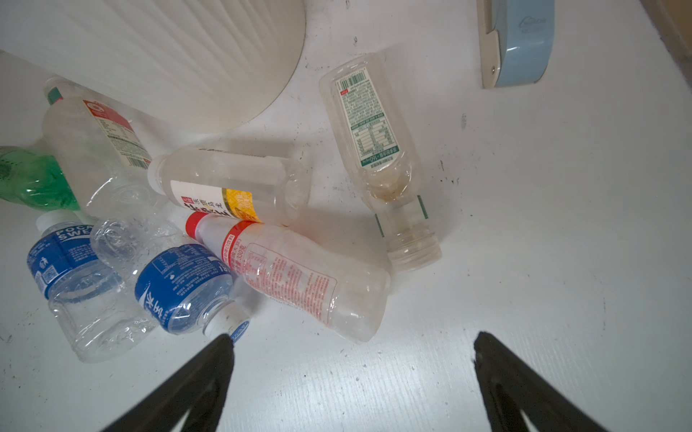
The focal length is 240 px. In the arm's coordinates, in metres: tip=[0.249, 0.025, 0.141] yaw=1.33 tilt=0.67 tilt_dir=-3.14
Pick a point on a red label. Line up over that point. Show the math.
Red label: at (99, 110)
Going straight down, the gripper lands at: (372, 309)
Error right in the picture ≈ -0.293 m
Error up in the picture ≈ 0.180 m
Picture right, in the arm's axes = (cos(yaw), sin(yaw)) = (cos(1.33), sin(1.33)) = (0.238, 0.971)
Picture up, in the arm's axes = (-sin(yaw), cos(yaw)) = (-0.971, 0.238)
Move = error right * picture right + error up * picture up = -0.293 * (0.238, 0.971) + 0.180 * (-0.971, 0.238) = (-0.245, -0.242) m
Target = tip + move = (0.249, 0.025) + (-0.245, -0.242) = (0.004, -0.217) m
Distance to move = sqrt((-0.245)^2 + (-0.242)^2) = 0.344 m
Lined up before the move (within 0.02 m)? 0.344 >= 0.02, so no
